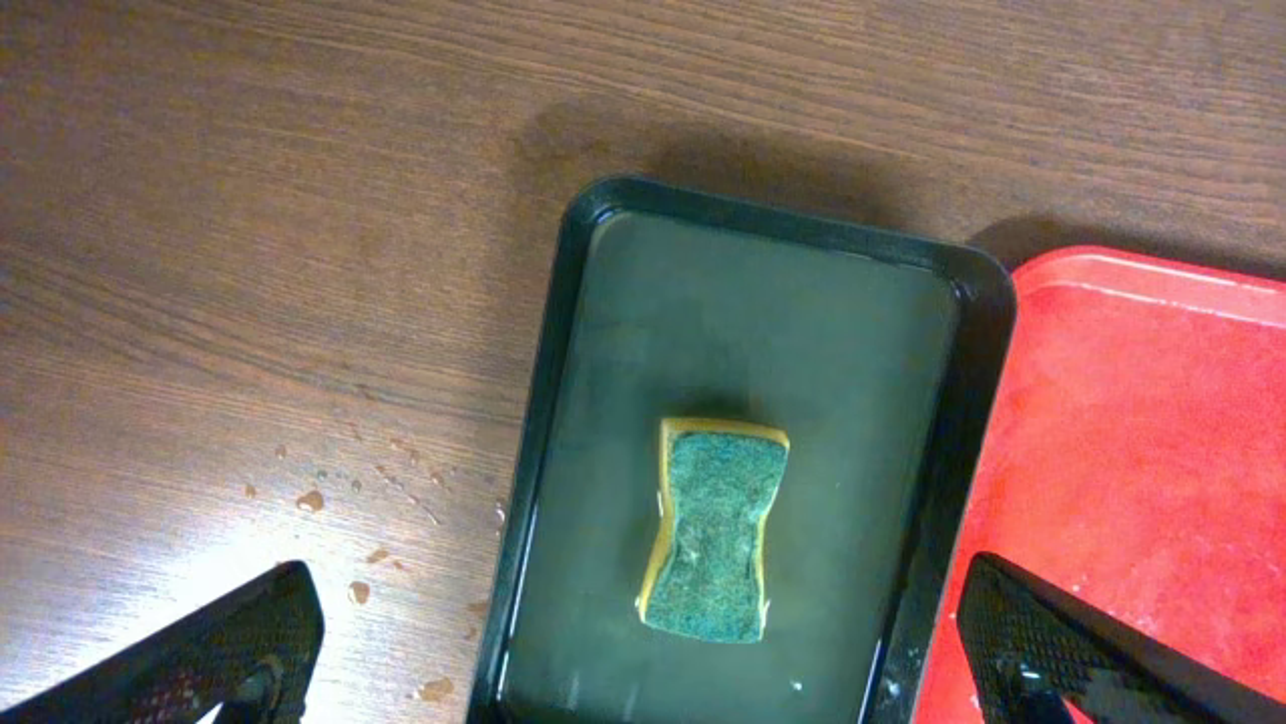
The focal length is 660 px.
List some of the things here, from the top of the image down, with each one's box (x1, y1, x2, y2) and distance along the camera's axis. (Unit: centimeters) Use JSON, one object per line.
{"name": "black tray", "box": [468, 179, 1015, 722], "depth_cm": 30.3}
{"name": "red tray", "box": [916, 247, 1286, 724], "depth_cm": 30.3}
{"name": "green sponge", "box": [637, 418, 790, 644], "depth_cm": 28.3}

